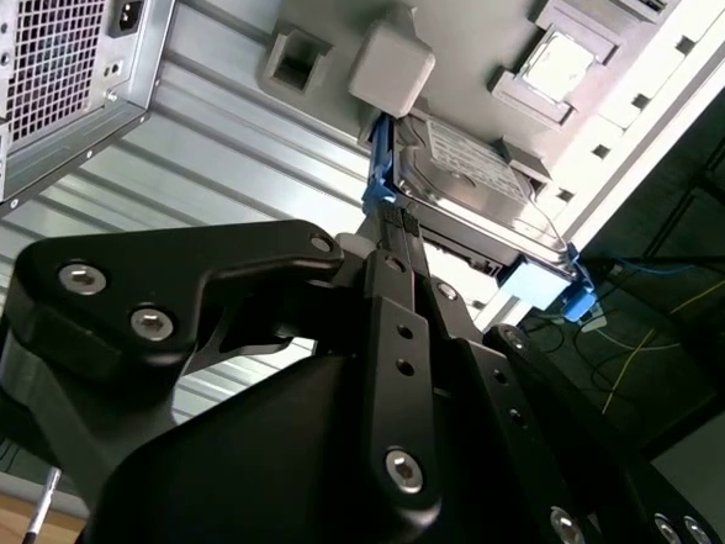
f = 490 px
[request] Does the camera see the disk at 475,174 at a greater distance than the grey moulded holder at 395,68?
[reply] Yes
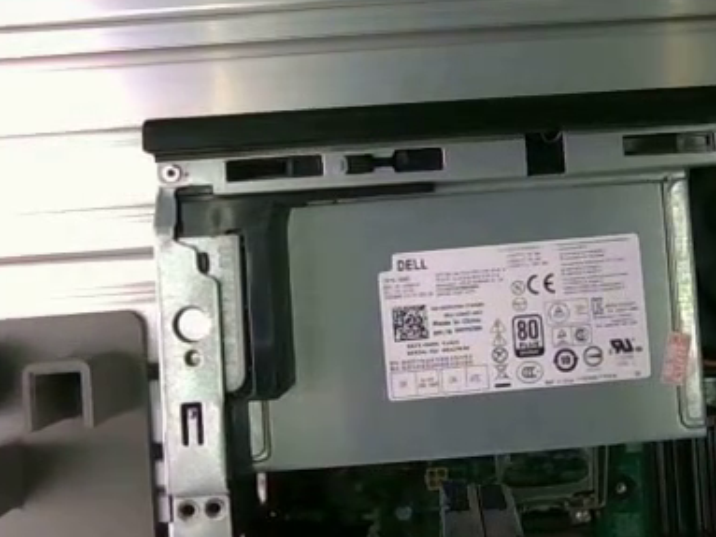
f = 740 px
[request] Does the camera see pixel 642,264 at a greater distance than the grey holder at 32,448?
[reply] No
